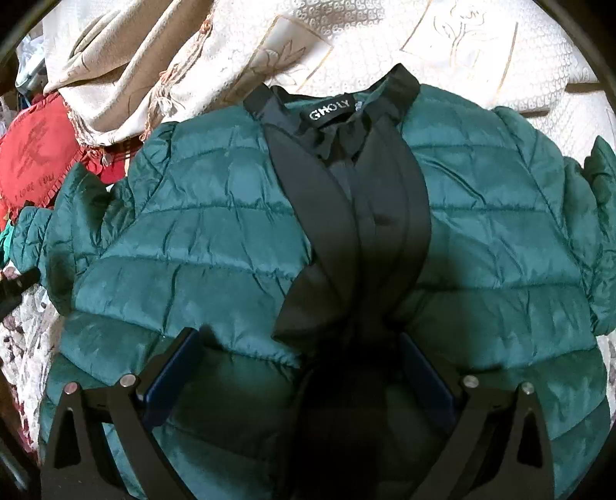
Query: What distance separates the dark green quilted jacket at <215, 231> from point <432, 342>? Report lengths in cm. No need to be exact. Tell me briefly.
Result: I'd say 15 cm.
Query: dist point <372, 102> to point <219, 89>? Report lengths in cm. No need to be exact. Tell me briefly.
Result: approx 16 cm
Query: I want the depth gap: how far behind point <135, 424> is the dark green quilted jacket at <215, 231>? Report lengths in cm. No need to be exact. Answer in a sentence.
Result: The dark green quilted jacket at <215, 231> is farther by 11 cm.
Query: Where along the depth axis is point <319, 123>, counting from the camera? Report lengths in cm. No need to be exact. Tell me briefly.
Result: It's about 16 cm away.
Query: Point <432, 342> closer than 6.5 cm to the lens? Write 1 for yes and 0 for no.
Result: 0
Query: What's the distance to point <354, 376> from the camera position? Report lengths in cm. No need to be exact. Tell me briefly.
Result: I'd estimate 9 cm.
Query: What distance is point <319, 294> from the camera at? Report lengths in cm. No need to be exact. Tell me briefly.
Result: Estimated at 12 cm.
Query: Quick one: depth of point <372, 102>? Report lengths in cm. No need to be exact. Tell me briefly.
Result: Looks like 15 cm.
